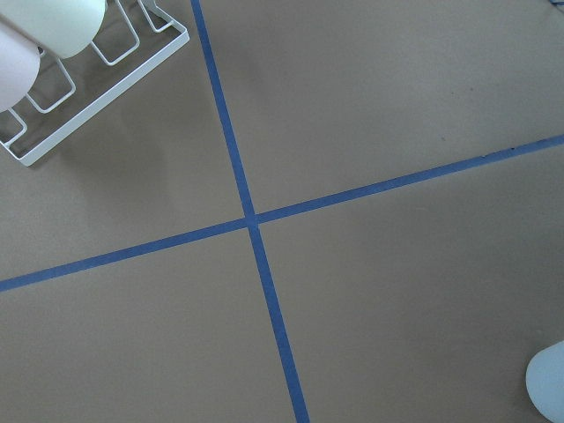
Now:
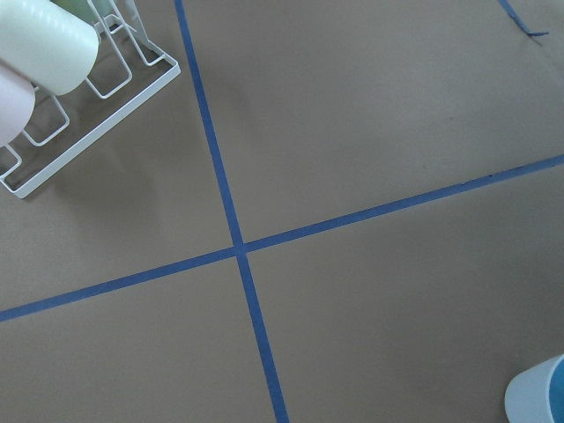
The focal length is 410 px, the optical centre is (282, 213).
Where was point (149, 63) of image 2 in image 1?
[157, 29]
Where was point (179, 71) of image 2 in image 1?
[188, 38]
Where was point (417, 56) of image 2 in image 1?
[436, 25]
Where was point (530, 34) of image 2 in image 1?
[554, 3]
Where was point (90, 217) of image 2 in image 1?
[97, 186]
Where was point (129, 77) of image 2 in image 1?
[136, 43]
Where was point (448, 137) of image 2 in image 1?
[469, 108]
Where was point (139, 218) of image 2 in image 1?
[148, 188]
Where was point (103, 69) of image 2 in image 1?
[110, 35]
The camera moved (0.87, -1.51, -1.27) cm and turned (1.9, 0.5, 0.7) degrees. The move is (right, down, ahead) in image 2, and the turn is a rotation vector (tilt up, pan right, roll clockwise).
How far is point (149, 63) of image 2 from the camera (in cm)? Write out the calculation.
In image 1: (157, 29)
Lens distortion: small
With the camera's turn undone = (157, 29) rotated by (-1.9, -0.5, -0.7) degrees = (153, 46)
Parallax in y = 46 - 63 = -17 px
Pixels from centre = 46 - 213 = -167 px
Depth = (focal length * move down - pixels from centre * move ahead) / parallax = (410 * (-1.51) - (-167) * (-1.27)) / (-17) = (-619.1 - 212.09) / (-17) = -831.19 / (-17) = 48.9 cm
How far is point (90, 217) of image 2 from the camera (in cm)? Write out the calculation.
In image 1: (97, 186)
Lens distortion: small
With the camera's turn undone = (97, 186) rotated by (-1.9, -0.5, -0.7) degrees = (93, 202)
Parallax in y = 202 - 217 = -15 px
Pixels from centre = 202 - 213 = -11 px
Depth = (focal length * move down - pixels from centre * move ahead) / parallax = (410 * (-1.51) - (-11) * (-1.27)) / (-15) = (-619.1 - 13.97) / (-15) = -633.07 / (-15) = 42.2 cm
